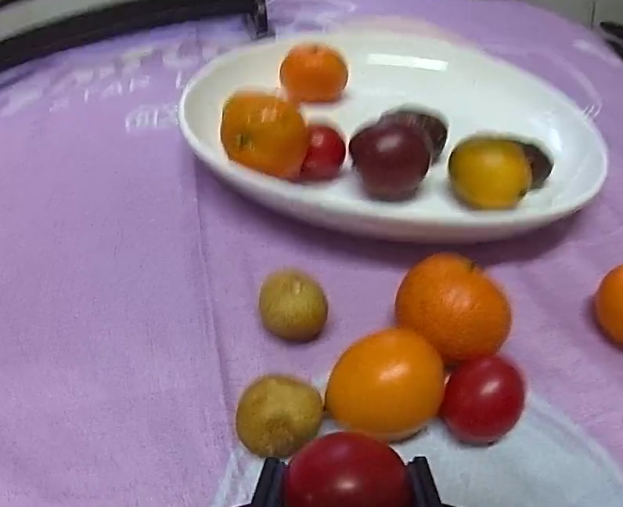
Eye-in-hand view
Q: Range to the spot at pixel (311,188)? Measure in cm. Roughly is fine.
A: It's about 25 cm away.
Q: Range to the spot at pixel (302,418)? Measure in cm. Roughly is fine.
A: It's about 14 cm away.
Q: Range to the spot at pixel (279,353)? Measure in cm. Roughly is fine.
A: It's about 18 cm away.
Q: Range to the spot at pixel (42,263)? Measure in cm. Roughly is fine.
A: It's about 22 cm away.
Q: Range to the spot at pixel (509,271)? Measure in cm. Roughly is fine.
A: It's about 22 cm away.
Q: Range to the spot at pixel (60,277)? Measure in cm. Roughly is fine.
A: It's about 21 cm away.
